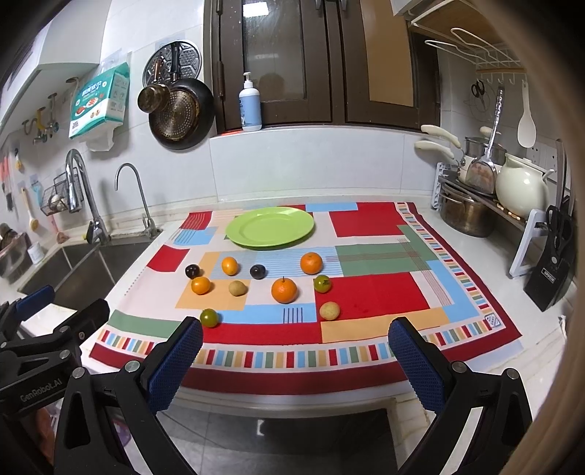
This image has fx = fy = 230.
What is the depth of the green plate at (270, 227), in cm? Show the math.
Physical span ~ 22.5 cm
Opposite edges: (225, 233), (314, 222)
Span in pixels = sqrt((314 - 225)**2 + (233 - 222)**2) = 90 px
Depth = focal length * physical span / span in pixels = 230 * 22.5 / 90 = 57.5 cm
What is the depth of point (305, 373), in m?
0.244
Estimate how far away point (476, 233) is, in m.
0.496
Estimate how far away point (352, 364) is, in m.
0.249
